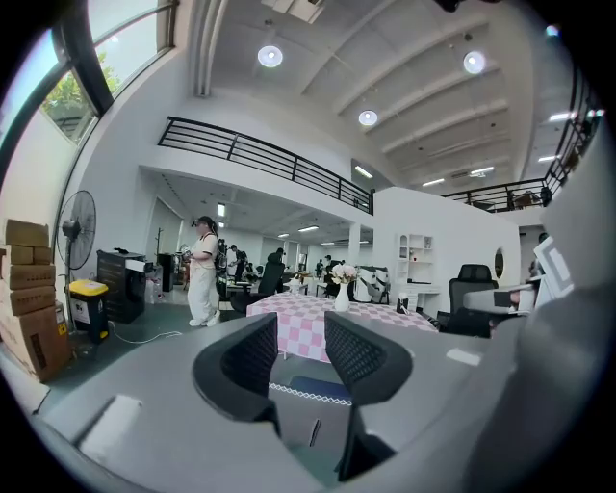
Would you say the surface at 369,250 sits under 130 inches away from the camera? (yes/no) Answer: No.
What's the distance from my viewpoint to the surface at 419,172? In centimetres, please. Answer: 529.1 centimetres.
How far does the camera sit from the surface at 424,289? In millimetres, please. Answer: 2577 millimetres.
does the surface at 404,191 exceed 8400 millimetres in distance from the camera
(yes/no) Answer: No.
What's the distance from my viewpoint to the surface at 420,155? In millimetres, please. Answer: 4436 millimetres.
